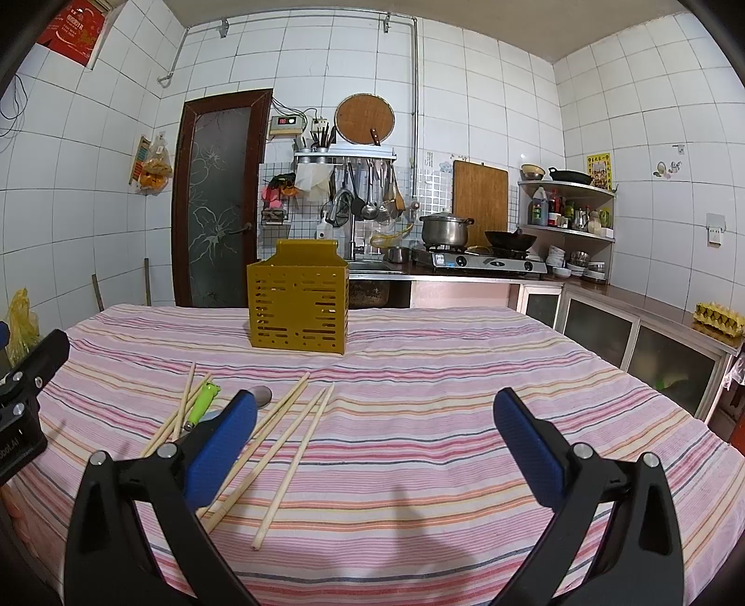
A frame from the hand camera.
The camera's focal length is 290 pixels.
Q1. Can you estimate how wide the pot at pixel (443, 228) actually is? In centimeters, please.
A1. 16.3 centimeters

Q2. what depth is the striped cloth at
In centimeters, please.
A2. 17.0 centimeters

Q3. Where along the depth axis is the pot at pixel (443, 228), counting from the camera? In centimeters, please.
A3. 135.9 centimeters

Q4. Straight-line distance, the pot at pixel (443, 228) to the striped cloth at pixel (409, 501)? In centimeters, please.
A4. 133.8 centimeters

